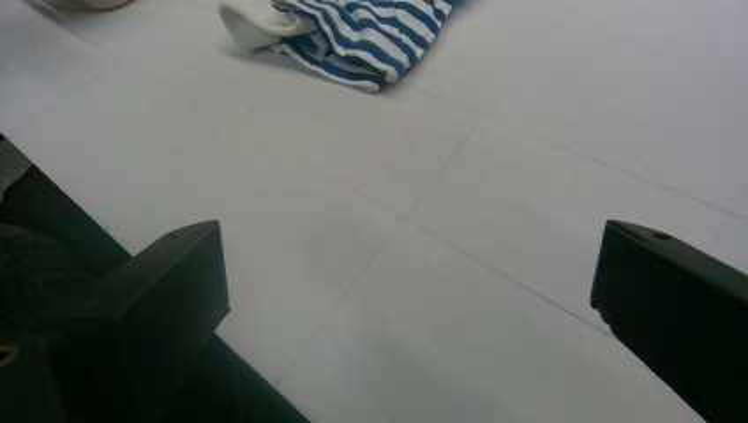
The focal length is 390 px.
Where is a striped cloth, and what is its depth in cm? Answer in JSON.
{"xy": [373, 41], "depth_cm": 26.7}
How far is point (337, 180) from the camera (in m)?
0.240
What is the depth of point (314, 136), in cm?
26.1
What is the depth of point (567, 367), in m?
0.170
